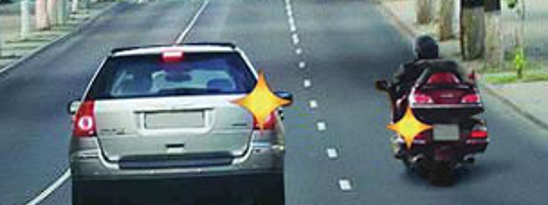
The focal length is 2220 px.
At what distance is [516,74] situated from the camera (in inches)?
1841

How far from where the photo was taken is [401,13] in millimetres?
74300

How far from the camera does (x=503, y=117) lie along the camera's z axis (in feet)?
126

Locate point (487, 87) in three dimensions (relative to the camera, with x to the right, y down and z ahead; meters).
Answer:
(4.32, -0.31, 44.75)

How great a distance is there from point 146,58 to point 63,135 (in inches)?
750

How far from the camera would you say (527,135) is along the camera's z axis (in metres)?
34.4

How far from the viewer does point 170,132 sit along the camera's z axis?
19949 mm

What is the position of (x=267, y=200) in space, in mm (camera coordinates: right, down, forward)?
(-58, 909, 20554)

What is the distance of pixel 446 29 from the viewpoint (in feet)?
194

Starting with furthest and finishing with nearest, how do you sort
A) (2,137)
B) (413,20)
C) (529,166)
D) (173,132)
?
(413,20)
(2,137)
(529,166)
(173,132)

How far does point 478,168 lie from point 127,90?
964cm

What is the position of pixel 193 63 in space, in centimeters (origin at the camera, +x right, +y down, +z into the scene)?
(-73, -35, 2017)

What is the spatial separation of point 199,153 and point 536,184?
726 centimetres

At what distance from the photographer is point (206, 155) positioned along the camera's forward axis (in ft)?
65.6

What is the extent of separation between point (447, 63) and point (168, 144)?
691 cm

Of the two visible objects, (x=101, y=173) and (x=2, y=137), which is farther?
(x=2, y=137)

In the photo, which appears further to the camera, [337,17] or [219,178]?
[337,17]

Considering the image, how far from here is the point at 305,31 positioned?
6957cm

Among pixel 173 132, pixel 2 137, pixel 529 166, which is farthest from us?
pixel 2 137

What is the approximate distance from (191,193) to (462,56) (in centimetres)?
3289

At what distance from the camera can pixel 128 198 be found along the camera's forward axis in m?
20.2

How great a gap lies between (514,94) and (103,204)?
22.8 metres

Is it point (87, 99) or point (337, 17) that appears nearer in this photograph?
point (87, 99)
